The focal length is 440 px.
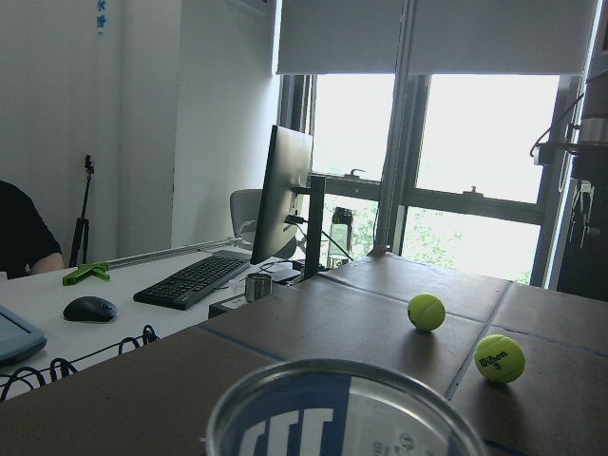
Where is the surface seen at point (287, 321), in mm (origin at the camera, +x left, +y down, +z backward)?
(31, 163, -793)

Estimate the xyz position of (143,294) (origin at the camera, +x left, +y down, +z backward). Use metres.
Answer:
(0.394, 0.158, -1.086)

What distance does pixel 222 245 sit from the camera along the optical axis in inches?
68.11

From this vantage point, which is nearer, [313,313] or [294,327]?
[294,327]

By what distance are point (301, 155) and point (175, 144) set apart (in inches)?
46.48

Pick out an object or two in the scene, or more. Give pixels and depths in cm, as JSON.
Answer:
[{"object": "keyboard", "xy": [190, 278], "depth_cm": 123.0}, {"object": "mouse", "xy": [90, 310], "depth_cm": 95.0}]

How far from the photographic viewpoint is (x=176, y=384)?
0.558m

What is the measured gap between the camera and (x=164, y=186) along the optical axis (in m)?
2.266

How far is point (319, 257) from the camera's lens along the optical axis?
49.24 inches

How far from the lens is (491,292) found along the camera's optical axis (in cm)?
109.7

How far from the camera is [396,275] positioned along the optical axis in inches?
45.86

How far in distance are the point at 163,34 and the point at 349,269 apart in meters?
1.660

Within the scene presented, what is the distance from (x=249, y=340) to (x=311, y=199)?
0.580 metres

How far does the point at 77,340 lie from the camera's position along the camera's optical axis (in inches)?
33.54

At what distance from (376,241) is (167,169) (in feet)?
4.256

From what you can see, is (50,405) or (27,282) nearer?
(50,405)

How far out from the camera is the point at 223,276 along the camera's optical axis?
1.280 meters
